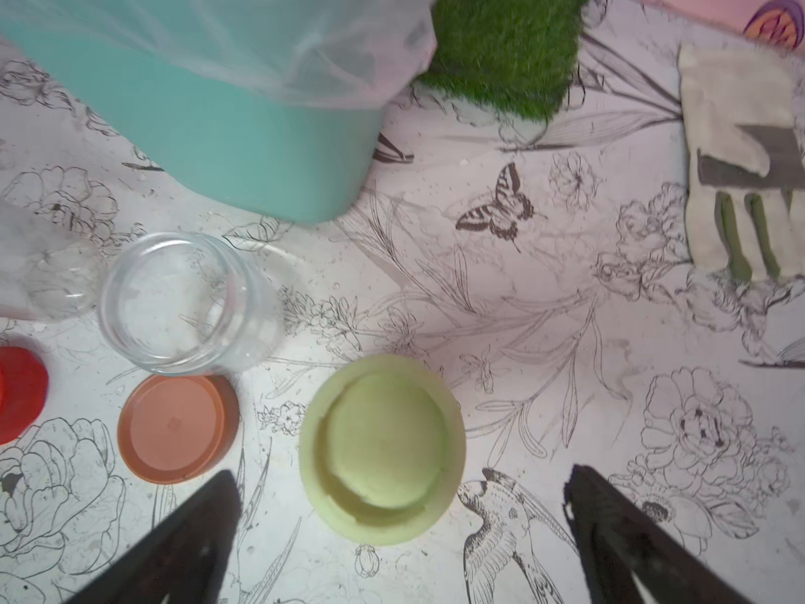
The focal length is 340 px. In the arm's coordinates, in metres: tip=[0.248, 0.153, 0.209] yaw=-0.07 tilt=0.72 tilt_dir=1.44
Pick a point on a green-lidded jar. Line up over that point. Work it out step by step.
Green-lidded jar: pixel (382, 450)
Where the gripper would land: (397, 449)
Offset right in the image ~ -0.008 m
Offset up in the image ~ -0.001 m
Image right, in the arm's axes = (cos(yaw), sin(yaw)) = (cos(-0.07), sin(-0.07)) = (0.998, -0.070)
Image up, in the arm's axes = (-sin(yaw), cos(yaw)) = (0.070, 0.998)
Move = offset right * image right + offset up * image up = -0.008 * (0.998, -0.070) + (-0.001) * (0.070, 0.998) = (-0.008, 0.000) m
Goal = tip + move = (0.248, 0.153) + (-0.008, 0.000) = (0.240, 0.153) m
Distance to move = sqrt((-0.008)**2 + 0.000**2) = 0.008 m
Already lined up (within 0.02 m)? 0.008 < 0.02, so yes
